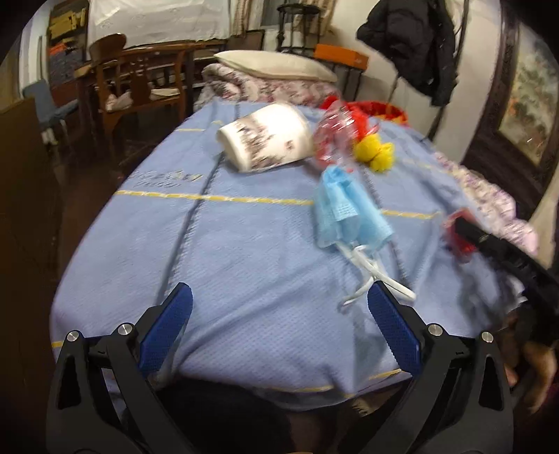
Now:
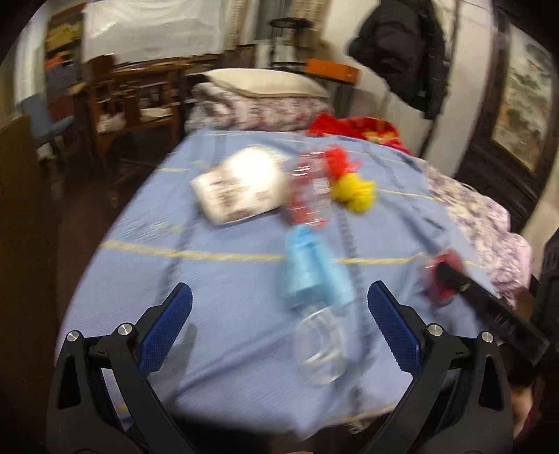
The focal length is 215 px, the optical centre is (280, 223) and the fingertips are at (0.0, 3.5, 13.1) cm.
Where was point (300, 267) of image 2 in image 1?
[336, 203]
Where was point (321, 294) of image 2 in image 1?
[357, 231]
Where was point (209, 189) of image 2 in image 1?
[235, 135]
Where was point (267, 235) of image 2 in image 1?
[294, 182]
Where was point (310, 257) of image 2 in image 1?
[344, 195]
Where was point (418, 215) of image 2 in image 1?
[434, 182]
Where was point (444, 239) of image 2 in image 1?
[461, 202]
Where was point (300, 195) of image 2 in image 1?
[330, 142]
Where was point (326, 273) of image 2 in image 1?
[362, 209]
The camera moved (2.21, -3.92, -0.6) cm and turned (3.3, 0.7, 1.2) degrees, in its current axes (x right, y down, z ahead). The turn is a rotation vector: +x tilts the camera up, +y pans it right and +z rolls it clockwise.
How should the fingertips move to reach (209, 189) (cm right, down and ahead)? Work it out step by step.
Same point in image 1: (235, 135)
Lens distortion: too large to triangulate
Depth ≈ 19.8 cm
Right of the camera ≈ -6.8 cm
Down from the camera ≈ -3.2 cm
From the fingertips = (right, down, depth) - fingertips = (-6.8, -3.2, 19.8) - (0.0, 3.5, 13.1) = (-6.8, -6.7, 6.7) cm
Between the fingers? no
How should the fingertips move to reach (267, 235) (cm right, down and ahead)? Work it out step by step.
Same point in image 1: (294, 182)
Lens distortion: small
Without the rotation = (294, 182) rotated by (-3.3, -0.7, -1.2) degrees = (291, 194)
Shift in y = 194 - 235 = -41 px
Pixels from centre = 194 - 223 = -29 px
Depth = (focal length · move down - pixels from centre · move ahead) / shift = (215 · (-3.92) - (-29) · (-0.6)) / (-41) = (-842.8 - 17.4) / (-41) = -860.2 / (-41) = 21.0 cm
Right of the camera = (x - centre x) · depth / focal length = (267 - 280) · 21.0 / 215 = -1.3 cm
Down from the camera = (y - centre y) · depth / focal length = (235 - 223) · 21.0 / 215 = 1.2 cm
From the fingertips = (right, down, depth) - fingertips = (-1.3, 1.2, 21.0) - (0.0, 3.5, 13.1) = (-1.3, -2.3, 7.9) cm
Between the fingers? no
